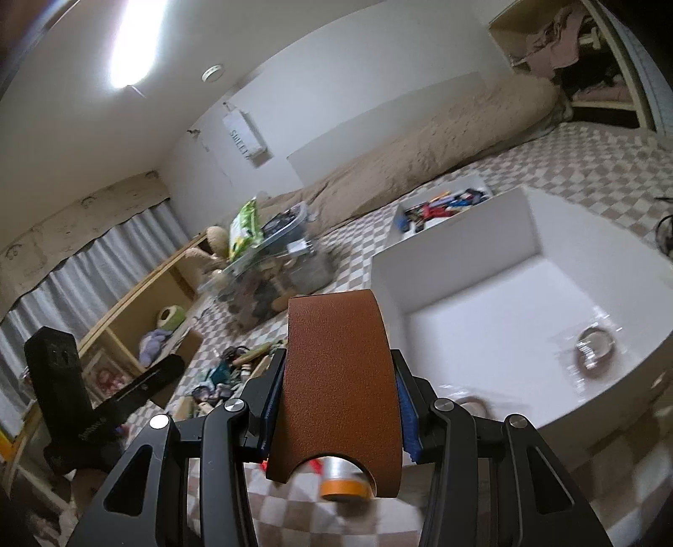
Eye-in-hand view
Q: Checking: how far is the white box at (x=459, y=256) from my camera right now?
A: 34.7 centimetres
